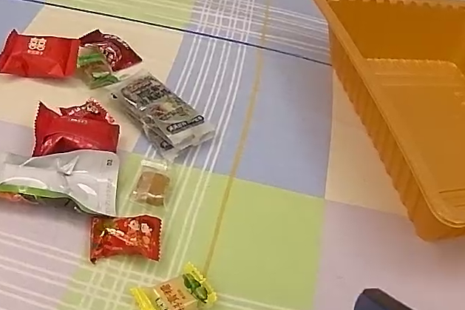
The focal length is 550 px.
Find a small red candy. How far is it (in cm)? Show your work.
Location: (124, 239)
Opposite edges: (90, 239), (161, 237)
Span in pixels = sqrt((161 - 90)^2 + (239 - 237)^2) = 71 px
True span ≈ 4.5 cm
Distance from the camera = focal length * true span / span in pixels = 550 * 4.5 / 71 = 34.9 cm
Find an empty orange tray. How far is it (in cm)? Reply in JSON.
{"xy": [463, 106], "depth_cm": 49.6}
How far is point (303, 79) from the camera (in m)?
0.497
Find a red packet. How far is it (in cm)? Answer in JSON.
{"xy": [35, 54], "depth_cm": 44.7}
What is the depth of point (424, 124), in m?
0.468
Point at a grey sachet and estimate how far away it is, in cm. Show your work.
Location: (165, 115)
Opposite edges: (143, 132), (179, 96)
Span in pixels = sqrt((179 - 143)^2 + (132 - 96)^2) = 51 px
True span ≈ 4.1 cm
Distance from the camera = focal length * true span / span in pixels = 550 * 4.1 / 51 = 44.2 cm
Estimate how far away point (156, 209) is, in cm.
37.8
